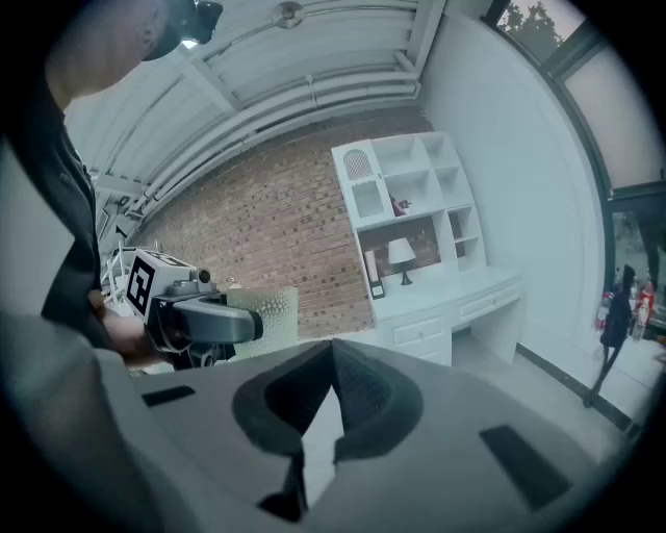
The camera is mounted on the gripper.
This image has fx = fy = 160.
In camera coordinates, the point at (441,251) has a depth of 116.8 centimeters.
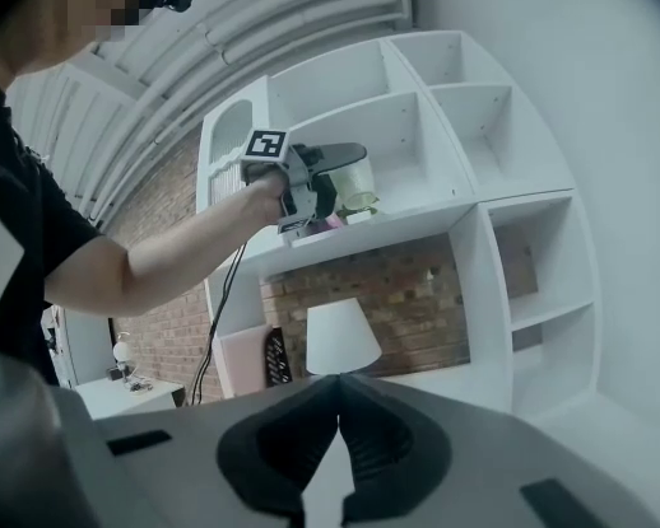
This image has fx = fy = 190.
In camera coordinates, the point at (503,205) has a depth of 29.7 centimeters.
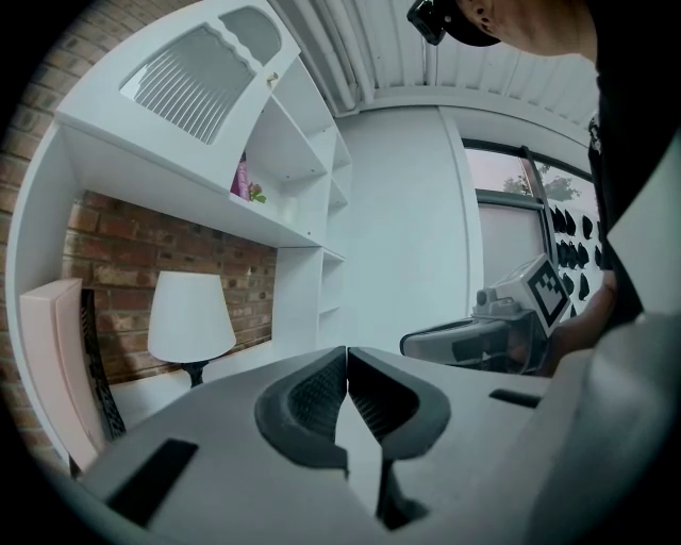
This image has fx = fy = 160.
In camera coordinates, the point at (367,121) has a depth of 110.8 centimeters.
